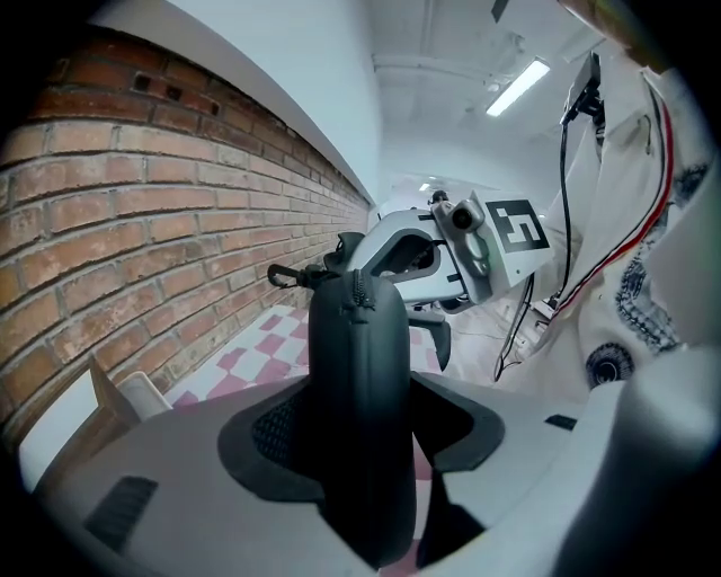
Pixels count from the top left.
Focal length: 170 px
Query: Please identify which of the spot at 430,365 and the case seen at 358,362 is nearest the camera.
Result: case seen at 358,362
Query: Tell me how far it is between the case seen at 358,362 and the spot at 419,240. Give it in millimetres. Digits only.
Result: 120
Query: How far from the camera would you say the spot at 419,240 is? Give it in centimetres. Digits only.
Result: 14.7
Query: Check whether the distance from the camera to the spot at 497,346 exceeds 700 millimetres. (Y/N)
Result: Y.
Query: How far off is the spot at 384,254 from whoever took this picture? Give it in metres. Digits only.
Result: 0.136
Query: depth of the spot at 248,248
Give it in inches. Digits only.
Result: 18.3
